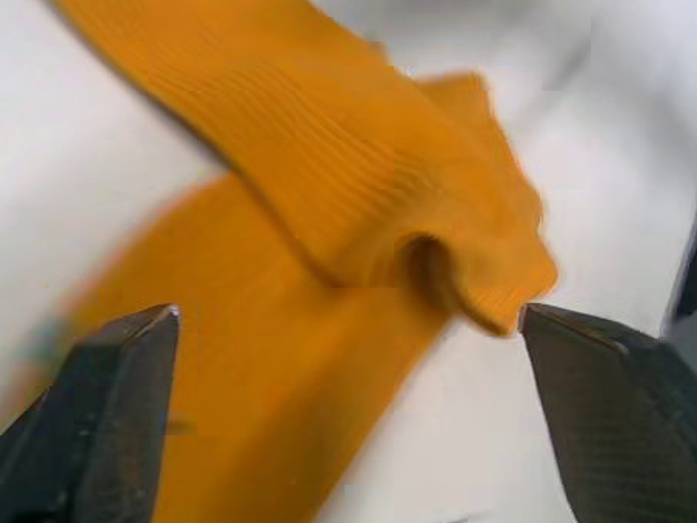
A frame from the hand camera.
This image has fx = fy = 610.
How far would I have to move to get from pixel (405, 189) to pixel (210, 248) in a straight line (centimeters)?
5.4 centimetres

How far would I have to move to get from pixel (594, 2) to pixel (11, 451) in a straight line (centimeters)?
37.0 centimetres

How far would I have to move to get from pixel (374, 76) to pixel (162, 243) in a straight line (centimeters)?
9.3 centimetres

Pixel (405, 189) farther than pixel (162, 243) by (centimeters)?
2.2 centimetres

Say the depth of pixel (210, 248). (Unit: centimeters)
14.2 centimetres

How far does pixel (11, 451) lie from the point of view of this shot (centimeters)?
6.0 centimetres

